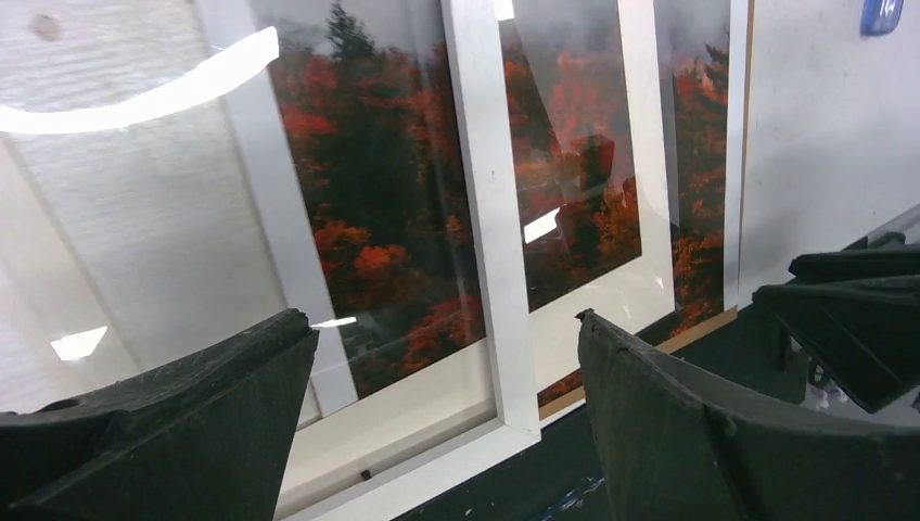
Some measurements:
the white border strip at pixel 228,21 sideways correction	73 millimetres to the left
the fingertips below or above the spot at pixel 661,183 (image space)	below
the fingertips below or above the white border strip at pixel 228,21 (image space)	below
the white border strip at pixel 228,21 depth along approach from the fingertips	82 millimetres
